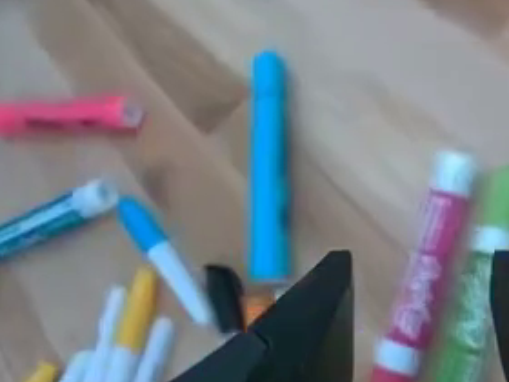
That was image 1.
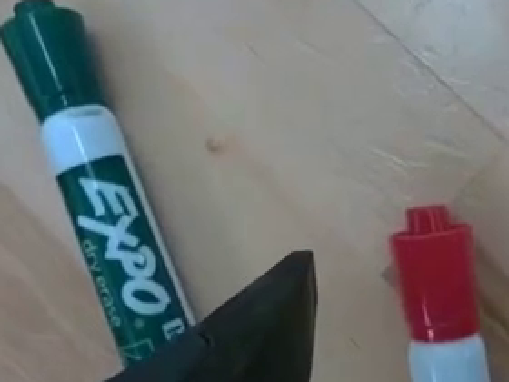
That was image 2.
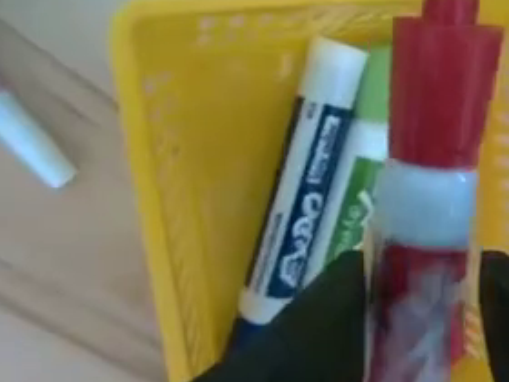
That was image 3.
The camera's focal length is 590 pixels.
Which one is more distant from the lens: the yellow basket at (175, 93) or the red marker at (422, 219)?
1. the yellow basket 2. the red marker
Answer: 1
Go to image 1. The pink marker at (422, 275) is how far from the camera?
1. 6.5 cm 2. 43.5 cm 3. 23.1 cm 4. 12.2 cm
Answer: 3
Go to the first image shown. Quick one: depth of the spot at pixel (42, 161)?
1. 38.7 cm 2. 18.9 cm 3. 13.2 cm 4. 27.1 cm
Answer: 1
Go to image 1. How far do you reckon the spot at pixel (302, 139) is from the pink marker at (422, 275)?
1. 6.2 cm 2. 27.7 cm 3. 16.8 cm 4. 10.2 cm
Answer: 4
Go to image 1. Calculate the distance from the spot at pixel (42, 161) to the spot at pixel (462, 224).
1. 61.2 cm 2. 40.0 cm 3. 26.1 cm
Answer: 3
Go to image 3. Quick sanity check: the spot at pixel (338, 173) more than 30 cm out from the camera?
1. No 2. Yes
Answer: 1
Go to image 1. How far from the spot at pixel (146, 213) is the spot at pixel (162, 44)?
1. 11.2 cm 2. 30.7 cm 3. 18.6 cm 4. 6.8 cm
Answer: 1
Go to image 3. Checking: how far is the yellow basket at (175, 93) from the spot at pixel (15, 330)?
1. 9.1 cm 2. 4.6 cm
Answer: 1
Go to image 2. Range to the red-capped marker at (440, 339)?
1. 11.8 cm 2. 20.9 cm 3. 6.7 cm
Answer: 1
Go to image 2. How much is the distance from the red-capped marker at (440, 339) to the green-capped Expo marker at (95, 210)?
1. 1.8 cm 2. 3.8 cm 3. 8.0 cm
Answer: 3
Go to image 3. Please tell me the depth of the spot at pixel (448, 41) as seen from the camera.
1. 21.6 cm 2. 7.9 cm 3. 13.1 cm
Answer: 2
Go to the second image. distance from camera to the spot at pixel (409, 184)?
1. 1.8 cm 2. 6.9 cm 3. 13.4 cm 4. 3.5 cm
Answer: 3
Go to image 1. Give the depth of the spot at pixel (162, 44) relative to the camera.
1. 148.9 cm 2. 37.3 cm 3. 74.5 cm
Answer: 2
